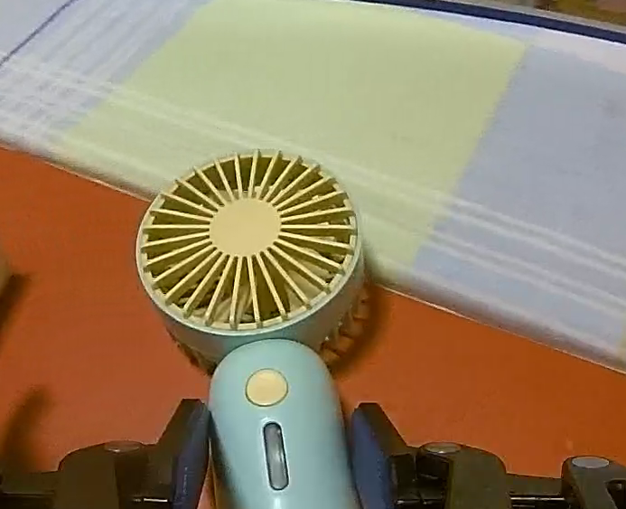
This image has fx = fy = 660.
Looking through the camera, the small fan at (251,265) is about 148 millimetres away.
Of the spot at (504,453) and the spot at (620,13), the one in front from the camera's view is the spot at (504,453).
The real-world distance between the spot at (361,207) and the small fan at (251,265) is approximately 84 millimetres.
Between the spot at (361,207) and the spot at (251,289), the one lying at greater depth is the spot at (361,207).
